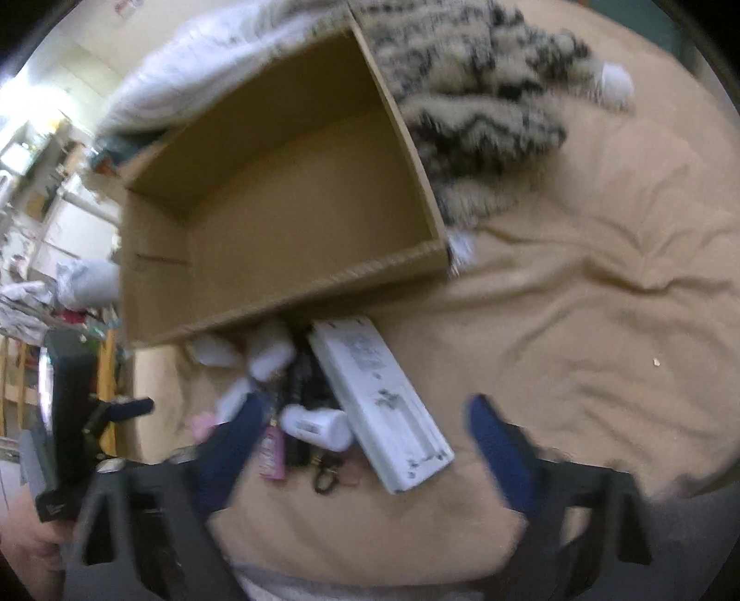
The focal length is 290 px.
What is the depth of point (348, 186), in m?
0.230
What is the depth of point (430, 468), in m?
0.151
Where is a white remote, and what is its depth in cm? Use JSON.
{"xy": [379, 402], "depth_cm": 16.3}
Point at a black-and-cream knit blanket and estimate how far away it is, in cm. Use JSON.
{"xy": [486, 93], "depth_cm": 16.8}
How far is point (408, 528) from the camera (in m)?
0.160
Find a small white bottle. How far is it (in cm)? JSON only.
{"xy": [315, 426], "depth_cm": 16.9}
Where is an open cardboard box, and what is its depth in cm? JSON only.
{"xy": [324, 282], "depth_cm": 13.1}
